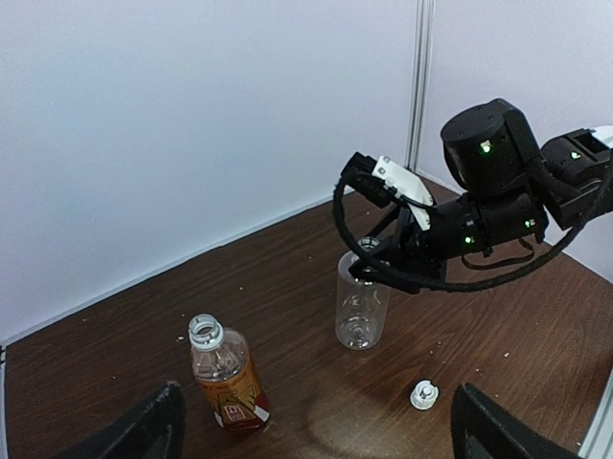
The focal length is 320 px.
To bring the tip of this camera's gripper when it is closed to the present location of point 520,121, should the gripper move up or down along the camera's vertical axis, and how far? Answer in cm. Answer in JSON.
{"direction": "up", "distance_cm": 14.3}

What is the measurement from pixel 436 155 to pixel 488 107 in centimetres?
70.3

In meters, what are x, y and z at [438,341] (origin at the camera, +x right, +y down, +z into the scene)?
(0.186, 0.155, 0.446)

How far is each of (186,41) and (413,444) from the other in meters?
0.677

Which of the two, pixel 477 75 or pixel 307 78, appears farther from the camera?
pixel 477 75

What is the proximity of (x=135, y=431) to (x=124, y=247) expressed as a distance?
57.2 cm

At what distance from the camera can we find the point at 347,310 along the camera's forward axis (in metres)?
0.404

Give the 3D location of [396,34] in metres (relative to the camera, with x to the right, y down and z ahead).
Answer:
(0.205, -0.518, 0.686)

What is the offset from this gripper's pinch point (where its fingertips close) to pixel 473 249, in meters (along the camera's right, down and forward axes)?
(0.146, -0.044, 0.181)

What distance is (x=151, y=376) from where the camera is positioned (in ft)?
1.320

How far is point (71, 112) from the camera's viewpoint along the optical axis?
377mm

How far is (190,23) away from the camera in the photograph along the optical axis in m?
0.424

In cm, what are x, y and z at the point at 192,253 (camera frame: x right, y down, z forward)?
(-25.1, 3.0, 62.7)

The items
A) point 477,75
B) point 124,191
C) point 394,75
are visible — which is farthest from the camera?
point 394,75

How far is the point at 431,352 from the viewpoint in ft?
1.415

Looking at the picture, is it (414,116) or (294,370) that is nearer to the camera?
(294,370)

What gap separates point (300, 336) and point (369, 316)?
0.124 meters

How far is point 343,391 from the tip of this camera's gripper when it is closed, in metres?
0.335

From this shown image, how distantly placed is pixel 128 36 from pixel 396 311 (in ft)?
2.020

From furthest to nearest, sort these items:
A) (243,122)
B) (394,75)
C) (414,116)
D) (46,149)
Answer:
(414,116) > (394,75) > (243,122) > (46,149)

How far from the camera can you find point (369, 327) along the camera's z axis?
1.353 ft

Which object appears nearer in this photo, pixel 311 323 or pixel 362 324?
pixel 362 324

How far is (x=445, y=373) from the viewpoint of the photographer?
1.317ft

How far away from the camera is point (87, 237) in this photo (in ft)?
1.582

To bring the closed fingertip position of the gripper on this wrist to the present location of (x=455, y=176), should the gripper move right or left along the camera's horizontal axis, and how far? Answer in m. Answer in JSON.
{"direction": "right", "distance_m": 0.118}

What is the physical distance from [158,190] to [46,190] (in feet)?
0.684

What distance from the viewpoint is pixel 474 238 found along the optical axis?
10.53 inches
